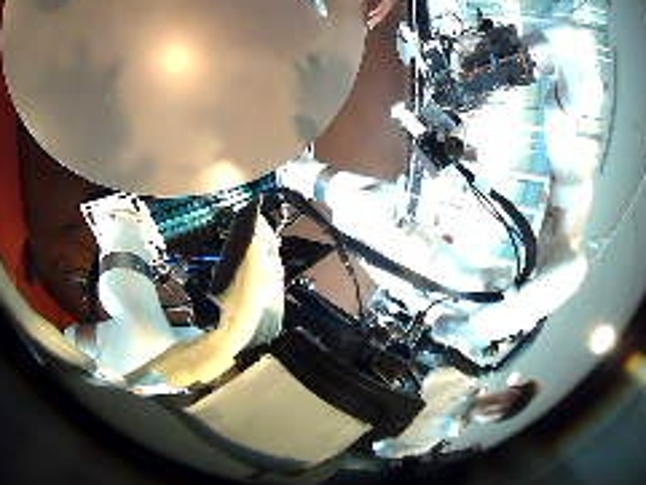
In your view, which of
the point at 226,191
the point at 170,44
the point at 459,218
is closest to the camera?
the point at 170,44

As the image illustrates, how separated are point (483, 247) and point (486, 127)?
188.0 cm

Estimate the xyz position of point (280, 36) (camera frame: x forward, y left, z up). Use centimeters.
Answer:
(23.6, 8.8, 36.9)

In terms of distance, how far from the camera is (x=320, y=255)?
1.768 feet

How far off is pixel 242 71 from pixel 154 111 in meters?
0.17

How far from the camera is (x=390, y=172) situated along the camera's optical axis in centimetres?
285.9

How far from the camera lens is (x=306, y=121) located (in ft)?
1.34

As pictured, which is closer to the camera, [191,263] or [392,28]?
[191,263]

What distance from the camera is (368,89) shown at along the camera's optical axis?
164.1 centimetres

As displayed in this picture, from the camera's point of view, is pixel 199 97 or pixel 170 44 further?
pixel 199 97

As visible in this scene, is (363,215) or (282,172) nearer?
(363,215)

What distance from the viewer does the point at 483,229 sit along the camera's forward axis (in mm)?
2861

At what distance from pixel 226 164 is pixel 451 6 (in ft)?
11.63

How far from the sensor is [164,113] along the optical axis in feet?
0.71

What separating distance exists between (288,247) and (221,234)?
0.20m

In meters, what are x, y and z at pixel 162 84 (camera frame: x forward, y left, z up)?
(0.183, 0.247, 0.189)

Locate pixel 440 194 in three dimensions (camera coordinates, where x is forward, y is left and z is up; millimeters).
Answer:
(2946, -1826, 567)

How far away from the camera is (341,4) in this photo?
0.25 m

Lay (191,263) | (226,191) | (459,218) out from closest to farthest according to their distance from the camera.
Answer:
(226,191) → (191,263) → (459,218)

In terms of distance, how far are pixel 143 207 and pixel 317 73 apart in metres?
0.48

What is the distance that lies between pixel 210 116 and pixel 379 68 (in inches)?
88.79

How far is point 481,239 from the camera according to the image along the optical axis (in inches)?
116.02

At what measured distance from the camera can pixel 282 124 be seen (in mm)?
371
